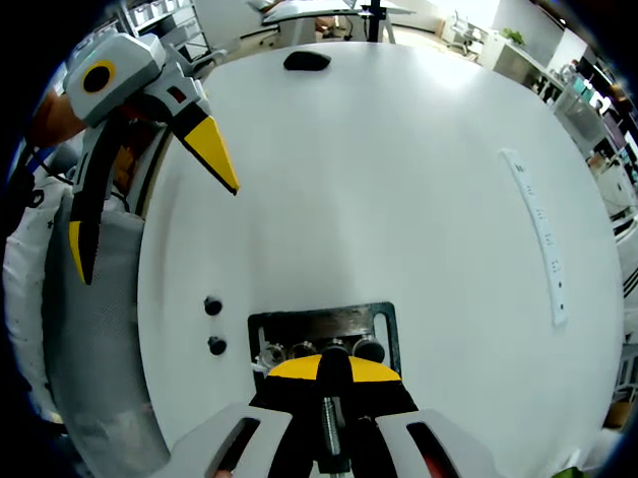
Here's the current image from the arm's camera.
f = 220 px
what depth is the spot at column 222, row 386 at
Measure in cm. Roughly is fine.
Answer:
Around 17 centimetres.
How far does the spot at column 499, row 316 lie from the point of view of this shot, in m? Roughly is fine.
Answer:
The camera is 0.17 metres from the spot at column 499, row 316.
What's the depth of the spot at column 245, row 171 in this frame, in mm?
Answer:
Roughly 251 millimetres.
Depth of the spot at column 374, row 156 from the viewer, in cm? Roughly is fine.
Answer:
Close to 24 centimetres.
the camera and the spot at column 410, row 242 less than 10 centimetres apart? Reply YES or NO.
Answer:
NO
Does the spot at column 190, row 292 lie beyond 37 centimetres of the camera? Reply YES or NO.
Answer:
NO
